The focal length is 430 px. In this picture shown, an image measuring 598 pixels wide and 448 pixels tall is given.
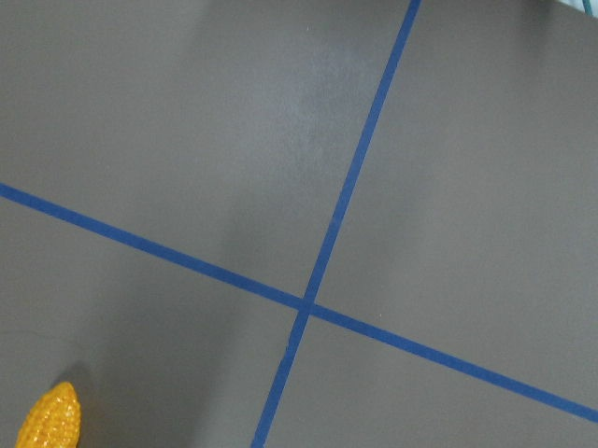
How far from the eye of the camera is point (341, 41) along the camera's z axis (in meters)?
0.42

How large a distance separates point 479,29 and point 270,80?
0.23 m

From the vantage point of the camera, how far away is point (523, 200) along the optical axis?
1.360 feet

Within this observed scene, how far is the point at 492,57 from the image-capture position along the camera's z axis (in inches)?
17.34

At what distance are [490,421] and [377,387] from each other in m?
0.10

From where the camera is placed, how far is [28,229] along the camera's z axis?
35.2cm

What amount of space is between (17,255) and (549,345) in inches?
18.33

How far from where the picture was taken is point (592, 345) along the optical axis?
0.40 metres

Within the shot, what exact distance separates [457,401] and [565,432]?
4.10 inches

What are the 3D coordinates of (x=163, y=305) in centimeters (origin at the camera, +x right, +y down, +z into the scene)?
(-11.1, 6.9, 35.4)

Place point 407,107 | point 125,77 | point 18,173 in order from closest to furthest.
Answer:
point 18,173 < point 125,77 < point 407,107

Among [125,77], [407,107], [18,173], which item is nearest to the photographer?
[18,173]

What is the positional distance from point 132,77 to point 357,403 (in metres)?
0.35

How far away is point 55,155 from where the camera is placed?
1.199 ft

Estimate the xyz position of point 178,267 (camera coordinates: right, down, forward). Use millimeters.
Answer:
(-101, 38, 361)

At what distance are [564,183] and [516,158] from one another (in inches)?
2.16

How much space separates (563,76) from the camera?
17.63 inches

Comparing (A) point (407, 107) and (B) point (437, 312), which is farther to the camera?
(A) point (407, 107)

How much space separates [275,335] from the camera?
14.22 inches

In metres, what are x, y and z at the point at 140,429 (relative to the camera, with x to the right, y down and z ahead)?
(-0.123, 0.162, 0.335)

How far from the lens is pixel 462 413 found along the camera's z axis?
0.37 metres

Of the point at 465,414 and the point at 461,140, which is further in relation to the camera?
the point at 461,140
